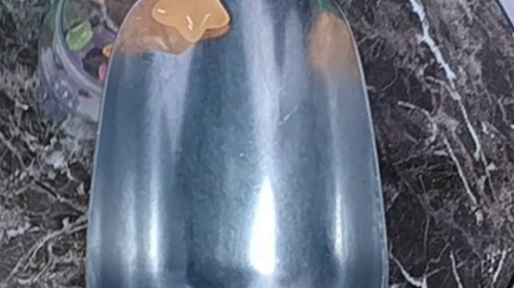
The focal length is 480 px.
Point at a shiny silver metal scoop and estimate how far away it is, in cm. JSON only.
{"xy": [238, 265], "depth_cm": 10.0}
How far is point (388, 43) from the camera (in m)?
0.385
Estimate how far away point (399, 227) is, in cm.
39.4
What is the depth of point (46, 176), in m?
0.276
